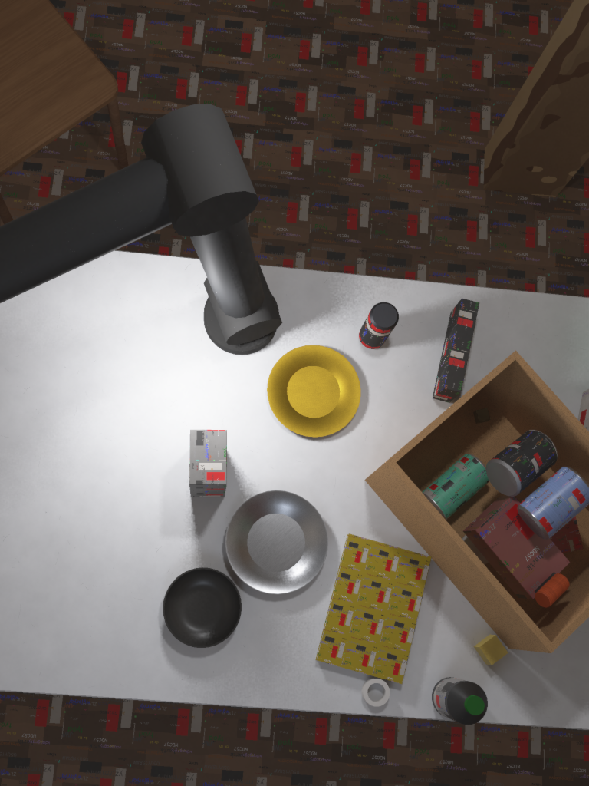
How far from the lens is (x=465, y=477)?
173.6 cm

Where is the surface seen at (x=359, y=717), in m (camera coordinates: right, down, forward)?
(0.174, 0.869, 2.575)

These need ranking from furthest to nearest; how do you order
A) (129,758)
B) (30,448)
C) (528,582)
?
(129,758), (30,448), (528,582)

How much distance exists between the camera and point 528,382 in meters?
1.652

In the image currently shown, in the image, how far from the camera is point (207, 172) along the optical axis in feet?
3.627

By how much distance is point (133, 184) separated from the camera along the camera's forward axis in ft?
3.703

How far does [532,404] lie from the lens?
169.7 cm

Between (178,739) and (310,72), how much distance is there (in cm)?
199.8

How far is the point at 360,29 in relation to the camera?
3.047m

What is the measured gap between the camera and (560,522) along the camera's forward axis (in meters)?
1.585

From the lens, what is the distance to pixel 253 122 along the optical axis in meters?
2.941

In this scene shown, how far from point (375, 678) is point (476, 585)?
25.4cm

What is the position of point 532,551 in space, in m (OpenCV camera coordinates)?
(0.407, 0.271, 1.642)

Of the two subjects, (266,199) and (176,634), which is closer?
(176,634)

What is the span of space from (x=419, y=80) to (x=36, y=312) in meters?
1.720

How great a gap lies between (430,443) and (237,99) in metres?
1.576

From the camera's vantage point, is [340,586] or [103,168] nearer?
[340,586]
